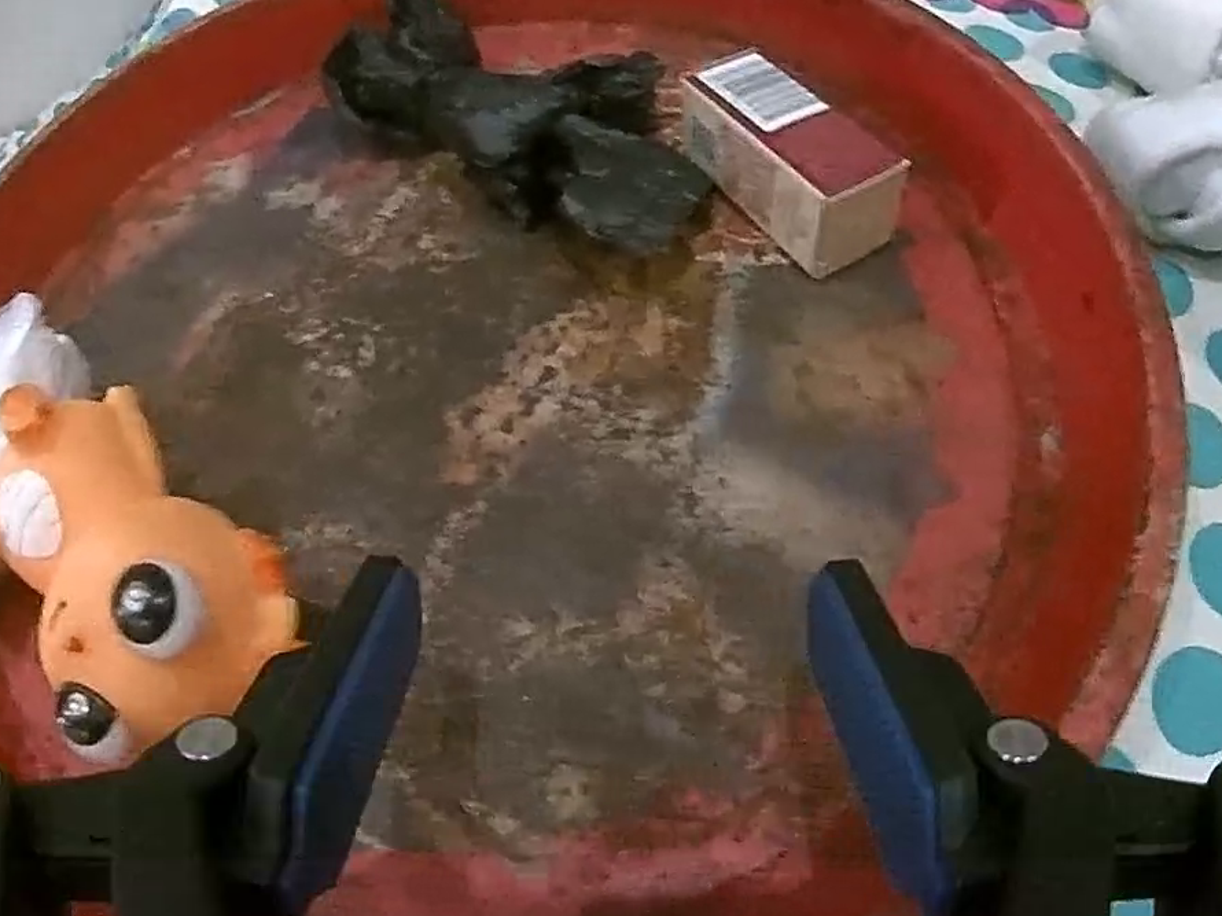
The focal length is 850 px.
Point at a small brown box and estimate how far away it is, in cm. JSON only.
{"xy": [797, 164], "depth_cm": 19.5}
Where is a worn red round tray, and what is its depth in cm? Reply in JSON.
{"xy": [613, 871], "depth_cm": 12.8}
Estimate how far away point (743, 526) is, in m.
0.170
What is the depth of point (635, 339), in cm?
20.3
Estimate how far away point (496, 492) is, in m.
0.179
